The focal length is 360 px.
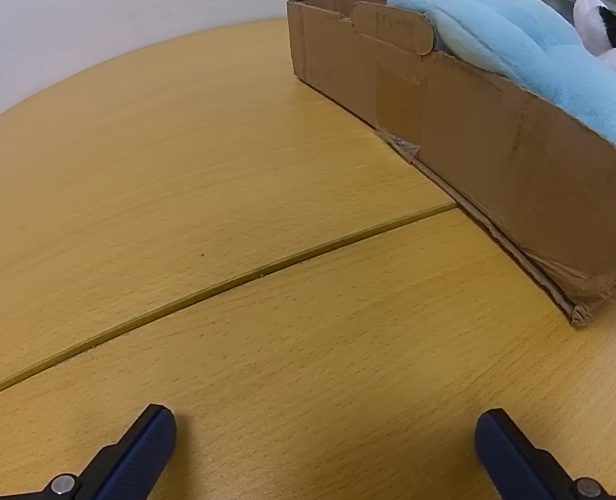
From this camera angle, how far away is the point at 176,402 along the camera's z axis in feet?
0.393

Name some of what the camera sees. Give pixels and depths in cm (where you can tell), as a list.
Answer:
- bare table (205, 206): 19.2 cm
- cardboard box (524, 153)
- blue plush (535, 53)

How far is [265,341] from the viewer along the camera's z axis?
135 mm

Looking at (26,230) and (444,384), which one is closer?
(444,384)

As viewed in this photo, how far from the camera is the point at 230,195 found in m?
0.199

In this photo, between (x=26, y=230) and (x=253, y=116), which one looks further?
(x=253, y=116)

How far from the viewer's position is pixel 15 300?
15.5cm

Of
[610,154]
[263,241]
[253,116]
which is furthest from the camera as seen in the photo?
[253,116]

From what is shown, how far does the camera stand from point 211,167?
22.1 cm

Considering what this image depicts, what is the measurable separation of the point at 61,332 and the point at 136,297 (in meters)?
0.045

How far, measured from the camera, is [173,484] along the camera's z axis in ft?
0.320

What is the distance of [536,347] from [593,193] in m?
0.069

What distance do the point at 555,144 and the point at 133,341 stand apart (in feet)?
0.637

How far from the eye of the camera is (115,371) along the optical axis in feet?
0.419

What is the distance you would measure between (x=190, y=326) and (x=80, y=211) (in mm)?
134

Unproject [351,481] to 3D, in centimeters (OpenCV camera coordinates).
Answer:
(1.4, 7.4, 9.6)

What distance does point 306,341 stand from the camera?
0.439ft

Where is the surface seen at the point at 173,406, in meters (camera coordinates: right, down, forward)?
(-0.052, 0.057, 0.119)
